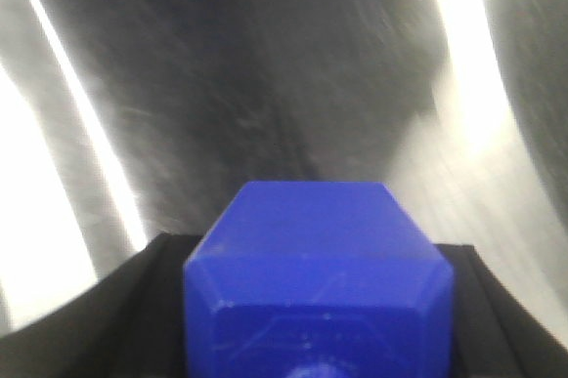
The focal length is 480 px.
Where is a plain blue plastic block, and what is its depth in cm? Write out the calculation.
Position in the image: (318, 291)
Endpoints: (186, 302), (451, 302)
Size in pixels = 451 − 186 = 265 px
Physical size ≈ 4.1 cm
Depth = focal length × physical size ÷ size in pixels = 480 × 4.1 ÷ 265 = 7.4 cm
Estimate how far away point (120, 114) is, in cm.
27.3
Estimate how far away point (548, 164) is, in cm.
27.6
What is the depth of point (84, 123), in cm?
27.0
